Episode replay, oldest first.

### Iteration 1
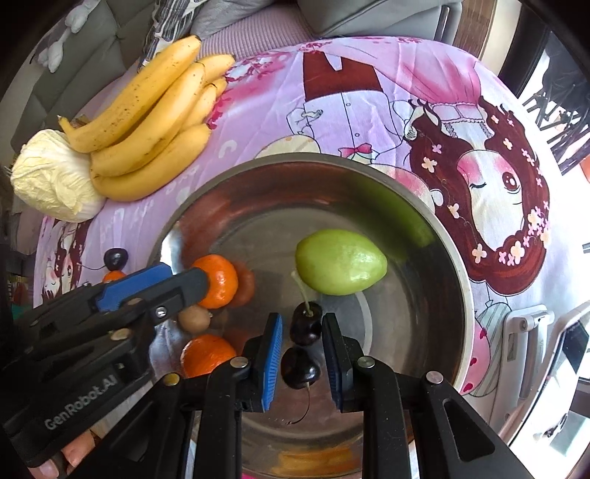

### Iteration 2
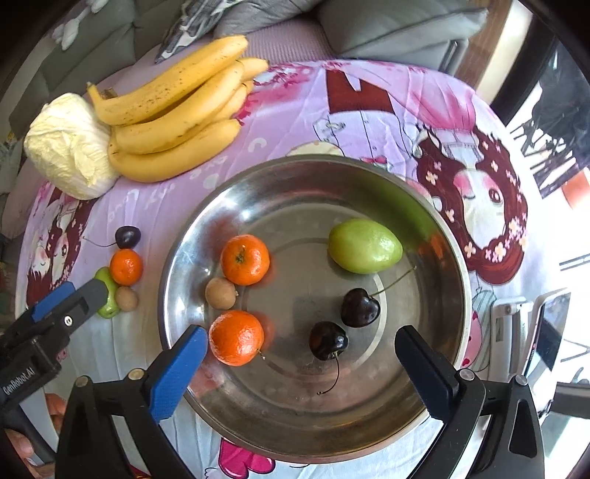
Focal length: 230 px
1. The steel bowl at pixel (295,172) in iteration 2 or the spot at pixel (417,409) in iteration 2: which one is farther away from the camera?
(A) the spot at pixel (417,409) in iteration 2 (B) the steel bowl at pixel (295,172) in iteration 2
(B) the steel bowl at pixel (295,172) in iteration 2
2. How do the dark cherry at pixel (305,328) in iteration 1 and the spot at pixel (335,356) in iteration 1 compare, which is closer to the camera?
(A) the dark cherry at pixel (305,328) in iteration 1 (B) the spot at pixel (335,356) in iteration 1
(B) the spot at pixel (335,356) in iteration 1
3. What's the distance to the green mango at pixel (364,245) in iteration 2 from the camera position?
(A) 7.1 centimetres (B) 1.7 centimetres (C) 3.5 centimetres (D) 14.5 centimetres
(D) 14.5 centimetres
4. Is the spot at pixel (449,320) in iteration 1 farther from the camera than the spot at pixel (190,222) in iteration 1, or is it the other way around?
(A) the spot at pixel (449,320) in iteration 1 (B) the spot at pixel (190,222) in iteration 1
(B) the spot at pixel (190,222) in iteration 1
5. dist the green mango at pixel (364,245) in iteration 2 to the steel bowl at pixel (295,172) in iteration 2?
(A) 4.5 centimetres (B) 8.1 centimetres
(B) 8.1 centimetres
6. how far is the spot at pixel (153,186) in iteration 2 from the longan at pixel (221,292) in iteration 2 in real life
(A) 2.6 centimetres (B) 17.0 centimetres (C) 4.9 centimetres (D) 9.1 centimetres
(B) 17.0 centimetres
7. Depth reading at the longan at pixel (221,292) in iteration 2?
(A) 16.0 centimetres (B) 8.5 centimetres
(A) 16.0 centimetres
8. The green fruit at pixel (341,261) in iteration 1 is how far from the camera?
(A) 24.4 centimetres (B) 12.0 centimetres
(B) 12.0 centimetres
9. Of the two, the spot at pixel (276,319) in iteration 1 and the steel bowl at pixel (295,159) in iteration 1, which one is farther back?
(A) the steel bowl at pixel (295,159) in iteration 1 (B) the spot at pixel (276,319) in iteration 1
(A) the steel bowl at pixel (295,159) in iteration 1
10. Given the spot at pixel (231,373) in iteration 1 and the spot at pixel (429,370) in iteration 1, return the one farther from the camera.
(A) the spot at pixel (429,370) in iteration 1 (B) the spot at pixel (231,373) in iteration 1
(A) the spot at pixel (429,370) in iteration 1
